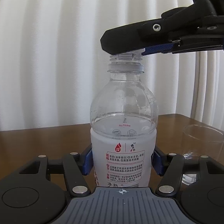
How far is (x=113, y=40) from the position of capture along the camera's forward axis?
0.295ft

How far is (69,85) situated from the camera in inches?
17.78

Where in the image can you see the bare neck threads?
(125,58)

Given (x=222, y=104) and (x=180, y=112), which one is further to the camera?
(x=222, y=104)

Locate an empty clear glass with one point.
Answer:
(204, 143)

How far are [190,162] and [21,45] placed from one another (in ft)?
1.606

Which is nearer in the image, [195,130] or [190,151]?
[190,151]

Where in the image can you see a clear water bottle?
(123,125)

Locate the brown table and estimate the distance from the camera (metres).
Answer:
(31, 143), 0.319 metres

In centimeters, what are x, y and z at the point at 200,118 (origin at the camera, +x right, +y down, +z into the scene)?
(44.0, 3.3, 63.8)

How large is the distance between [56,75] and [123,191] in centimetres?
43.6

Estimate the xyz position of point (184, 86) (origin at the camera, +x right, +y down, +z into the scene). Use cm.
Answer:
(34.1, -12.1, 62.5)

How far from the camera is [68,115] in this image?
475 mm

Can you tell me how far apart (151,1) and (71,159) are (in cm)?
63.1

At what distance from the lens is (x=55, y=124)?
0.460m

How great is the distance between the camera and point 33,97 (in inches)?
16.03

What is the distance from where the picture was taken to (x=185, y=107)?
0.654 metres

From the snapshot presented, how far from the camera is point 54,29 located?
383 mm

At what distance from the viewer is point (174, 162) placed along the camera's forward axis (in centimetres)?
8.6

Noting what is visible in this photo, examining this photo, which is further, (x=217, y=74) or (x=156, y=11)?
(x=217, y=74)

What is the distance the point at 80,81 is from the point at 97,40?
0.503ft
